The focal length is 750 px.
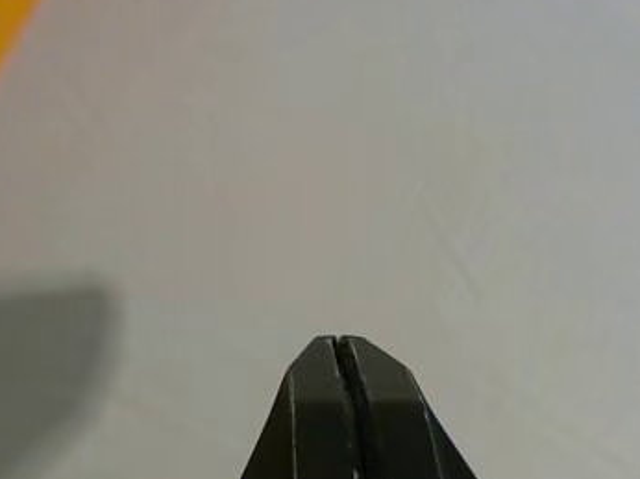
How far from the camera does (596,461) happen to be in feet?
0.75

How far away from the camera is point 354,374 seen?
9.0 cm

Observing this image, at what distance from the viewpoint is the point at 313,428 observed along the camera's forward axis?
0.262ft

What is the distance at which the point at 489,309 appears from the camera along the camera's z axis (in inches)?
9.04

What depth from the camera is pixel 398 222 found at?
0.23m

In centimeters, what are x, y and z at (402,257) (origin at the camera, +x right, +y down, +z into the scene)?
(2.4, 0.6, 22.4)

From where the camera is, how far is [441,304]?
224mm

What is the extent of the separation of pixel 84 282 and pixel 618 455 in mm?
165

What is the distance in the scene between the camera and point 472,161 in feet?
0.80

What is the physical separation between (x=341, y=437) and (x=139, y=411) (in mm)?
123

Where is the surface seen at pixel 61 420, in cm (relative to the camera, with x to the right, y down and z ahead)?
(-6.4, 4.5, 18.4)

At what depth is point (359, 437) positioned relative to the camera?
79 mm

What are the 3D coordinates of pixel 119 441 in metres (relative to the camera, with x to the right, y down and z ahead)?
(-0.051, 0.051, 0.187)

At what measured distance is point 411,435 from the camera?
79mm
